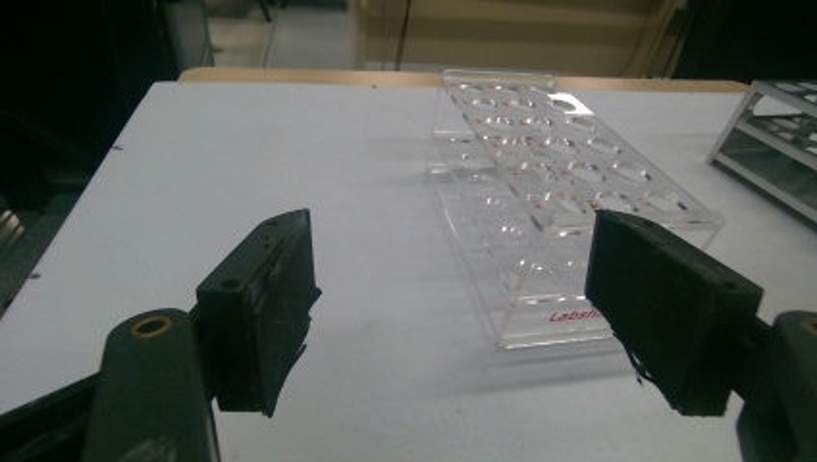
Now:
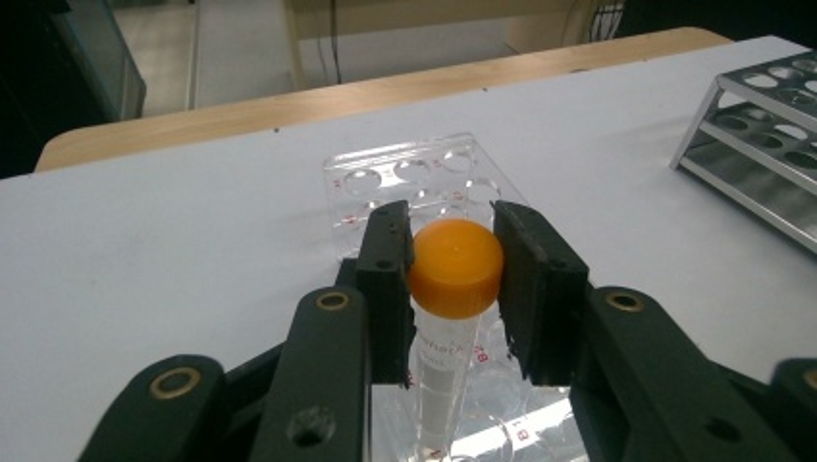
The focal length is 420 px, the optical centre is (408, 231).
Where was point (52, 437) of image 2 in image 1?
[211, 229]
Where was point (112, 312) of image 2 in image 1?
[250, 170]
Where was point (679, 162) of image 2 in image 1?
[713, 157]
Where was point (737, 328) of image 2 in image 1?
[751, 265]
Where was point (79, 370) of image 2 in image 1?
[227, 197]
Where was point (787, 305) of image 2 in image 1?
[796, 260]
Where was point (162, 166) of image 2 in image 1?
[283, 93]
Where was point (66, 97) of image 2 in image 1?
[157, 72]
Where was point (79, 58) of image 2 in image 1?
[176, 42]
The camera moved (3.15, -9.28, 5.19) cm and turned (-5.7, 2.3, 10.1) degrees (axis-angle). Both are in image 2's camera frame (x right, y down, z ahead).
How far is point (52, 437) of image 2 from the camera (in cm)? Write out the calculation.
In image 1: (211, 229)
Lens distortion: small
With the camera's turn undone = (211, 229) rotated by (5.7, -2.3, -10.1) degrees = (189, 224)
Shift in y = 224 − 437 = -213 px
Pixels from centre = 224 − 231 = -7 px
Depth = (focal length × move down − pixels from centre × move ahead) / shift = (420 × (-9.28) − (-7) × 5.19) / (-213) = (-3897.6 − (-36.33)) / (-213) = -3861.27 / (-213) = 18.1 cm
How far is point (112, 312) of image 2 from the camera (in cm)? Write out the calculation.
In image 1: (250, 170)
Lens distortion: small
With the camera's turn undone = (250, 170) rotated by (5.7, -2.3, -10.1) degrees = (215, 157)
Shift in y = 157 − 312 = -155 px
Pixels from centre = 157 − 231 = -74 px
Depth = (focal length × move down − pixels from centre × move ahead) / shift = (420 × (-9.28) − (-74) × 5.19) / (-155) = (-3897.6 − (-384.06)) / (-155) = -3513.54 / (-155) = 22.7 cm
